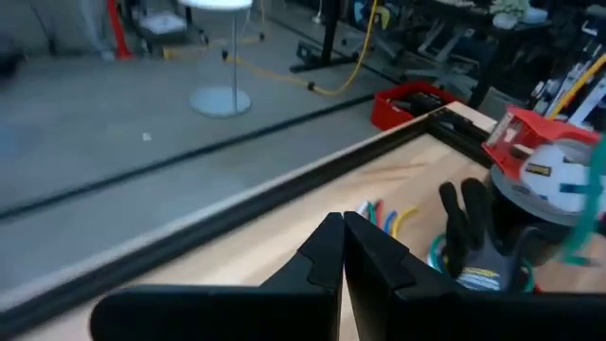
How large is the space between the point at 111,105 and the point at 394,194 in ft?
7.16

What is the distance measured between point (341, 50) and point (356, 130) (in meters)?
1.57

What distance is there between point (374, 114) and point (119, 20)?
2478mm

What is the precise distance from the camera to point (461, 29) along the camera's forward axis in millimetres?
2395

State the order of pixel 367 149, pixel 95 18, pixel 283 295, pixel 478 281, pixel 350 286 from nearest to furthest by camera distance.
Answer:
pixel 283 295 → pixel 350 286 → pixel 478 281 → pixel 367 149 → pixel 95 18

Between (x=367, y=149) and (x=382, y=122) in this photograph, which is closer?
(x=367, y=149)

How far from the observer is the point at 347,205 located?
0.38 meters

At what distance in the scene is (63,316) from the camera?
24.5 centimetres

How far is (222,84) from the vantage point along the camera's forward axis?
7.982 ft

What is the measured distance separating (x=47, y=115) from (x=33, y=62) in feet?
2.86

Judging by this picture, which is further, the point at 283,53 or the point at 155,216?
the point at 283,53

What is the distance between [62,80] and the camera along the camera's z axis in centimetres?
219.3

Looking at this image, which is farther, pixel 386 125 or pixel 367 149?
pixel 386 125

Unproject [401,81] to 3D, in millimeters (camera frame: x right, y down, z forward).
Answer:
(895, -866, 2887)

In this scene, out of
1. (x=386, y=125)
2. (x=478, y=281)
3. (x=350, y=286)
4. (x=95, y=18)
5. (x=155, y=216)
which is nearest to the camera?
(x=350, y=286)

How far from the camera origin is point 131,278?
0.27 m

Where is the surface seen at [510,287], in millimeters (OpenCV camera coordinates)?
(188, 104, 279)

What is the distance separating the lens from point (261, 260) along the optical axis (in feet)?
1.01

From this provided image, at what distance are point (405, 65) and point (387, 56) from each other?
348 millimetres

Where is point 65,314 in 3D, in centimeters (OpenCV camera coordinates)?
(-19.5, 11.4, 24.7)

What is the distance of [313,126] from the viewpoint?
211.3 centimetres

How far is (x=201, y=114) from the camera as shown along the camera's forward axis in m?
2.07

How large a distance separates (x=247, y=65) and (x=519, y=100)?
97.68 inches
